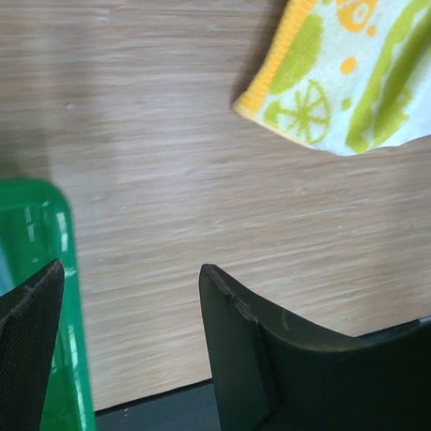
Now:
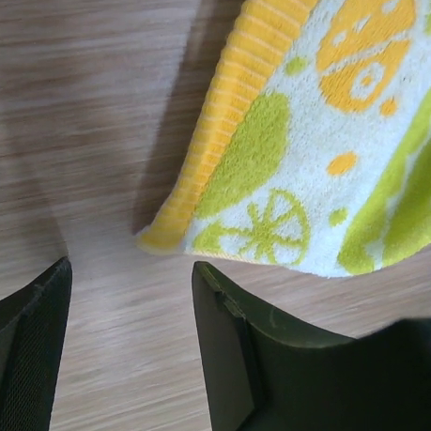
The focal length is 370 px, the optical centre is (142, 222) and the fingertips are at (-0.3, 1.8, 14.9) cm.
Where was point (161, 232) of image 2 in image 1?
[246, 105]
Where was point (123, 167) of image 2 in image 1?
[233, 56]
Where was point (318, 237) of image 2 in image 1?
[335, 117]
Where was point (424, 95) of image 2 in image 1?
[389, 29]
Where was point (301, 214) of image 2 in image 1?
[325, 102]
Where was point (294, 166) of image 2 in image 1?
[323, 63]
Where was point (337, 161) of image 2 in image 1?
[346, 62]
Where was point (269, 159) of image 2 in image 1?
[311, 56]
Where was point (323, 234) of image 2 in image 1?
[338, 116]
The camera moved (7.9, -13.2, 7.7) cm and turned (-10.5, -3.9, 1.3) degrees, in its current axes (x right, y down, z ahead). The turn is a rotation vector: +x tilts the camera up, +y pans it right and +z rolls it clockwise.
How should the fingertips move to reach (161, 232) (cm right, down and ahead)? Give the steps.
Match in image 1: (246, 105)
Lens distortion: small
Without the rotation = (246, 105) rotated by (10.5, 3.9, -1.3) degrees = (280, 18)
Parallax in y = 18 - 232 = -214 px
Pixels from centre = 18 - 222 = -204 px
Depth = (focal length * move down - pixels from centre * move ahead) / parallax = (370 * (-13.2) - (-204) * 7.7) / (-214) = (-4884 - (-1570.8)) / (-214) = -3313.2 / (-214) = 15.5 cm
Right of the camera = (x - centre x) * depth / focal length = (161 - 142) * 15.5 / 370 = 0.8 cm
Down from the camera = (y - centre y) * depth / focal length = (232 - 222) * 15.5 / 370 = 0.4 cm
From the fingertips = (right, down, depth) - fingertips = (0.8, 0.4, 15.5) - (-0.3, 1.8, 14.9) = (1.1, -1.4, 0.6) cm
Between the fingers? maybe
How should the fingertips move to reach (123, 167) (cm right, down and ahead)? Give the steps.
Match in image 1: (233, 56)
Lens distortion: small
Without the rotation = (233, 56) rotated by (10.5, 3.9, -1.3) degrees = (267, -41)
Parallax in y = -41 - 167 = -208 px
Pixels from centre = -41 - 222 = -263 px
Depth = (focal length * move down - pixels from centre * move ahead) / parallax = (370 * (-13.2) - (-263) * 7.7) / (-208) = (-4884 - (-2025.1)) / (-208) = -2858.9 / (-208) = 13.7 cm
Right of the camera = (x - centre x) * depth / focal length = (123 - 142) * 13.7 / 370 = -0.7 cm
Down from the camera = (y - centre y) * depth / focal length = (167 - 222) * 13.7 / 370 = -2.0 cm
From the fingertips = (right, down, depth) - fingertips = (-0.7, -2.0, 13.7) - (-0.3, 1.8, 14.9) = (-0.4, -3.8, -1.2) cm
Between the fingers? no
